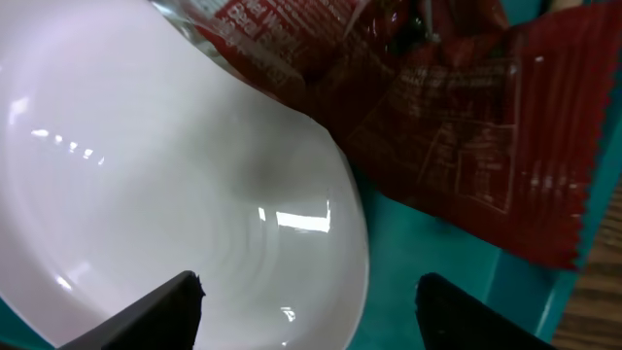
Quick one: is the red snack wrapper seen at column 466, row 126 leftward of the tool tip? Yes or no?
no

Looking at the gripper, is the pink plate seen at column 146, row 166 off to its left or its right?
left

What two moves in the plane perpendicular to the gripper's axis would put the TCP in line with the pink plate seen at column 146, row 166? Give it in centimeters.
left 6.6, up 2.1

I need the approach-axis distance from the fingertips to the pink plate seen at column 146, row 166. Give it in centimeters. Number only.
4.4

